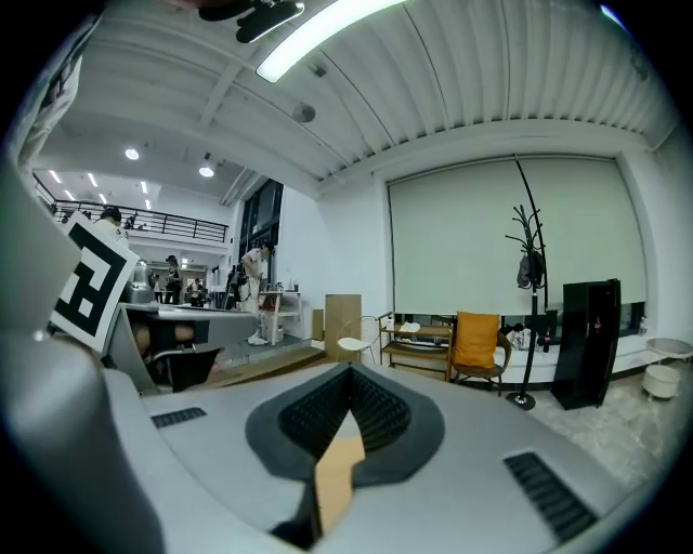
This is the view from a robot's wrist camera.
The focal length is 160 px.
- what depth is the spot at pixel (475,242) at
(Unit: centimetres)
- Approximately 148.0 cm.
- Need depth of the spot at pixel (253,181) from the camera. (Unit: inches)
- Approximately 171.9 in.
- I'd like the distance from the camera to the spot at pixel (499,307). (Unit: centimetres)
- Approximately 130.7 cm.
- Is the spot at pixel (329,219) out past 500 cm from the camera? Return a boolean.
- False
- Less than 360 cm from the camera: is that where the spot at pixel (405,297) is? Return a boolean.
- True
